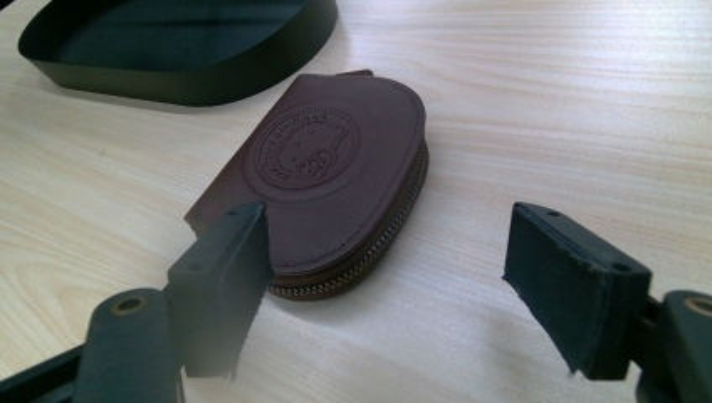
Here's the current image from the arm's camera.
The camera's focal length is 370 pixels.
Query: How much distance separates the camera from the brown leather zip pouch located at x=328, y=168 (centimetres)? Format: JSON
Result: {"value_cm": 15}
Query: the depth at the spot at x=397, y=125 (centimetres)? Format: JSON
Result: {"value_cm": 16}
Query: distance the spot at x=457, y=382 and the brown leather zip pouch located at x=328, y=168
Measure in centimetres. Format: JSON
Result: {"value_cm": 9}
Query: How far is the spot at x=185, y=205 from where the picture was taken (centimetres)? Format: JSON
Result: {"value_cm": 20}
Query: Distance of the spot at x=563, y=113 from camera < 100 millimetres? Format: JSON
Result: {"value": false}
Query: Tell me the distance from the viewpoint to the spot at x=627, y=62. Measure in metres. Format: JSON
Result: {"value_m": 0.18}
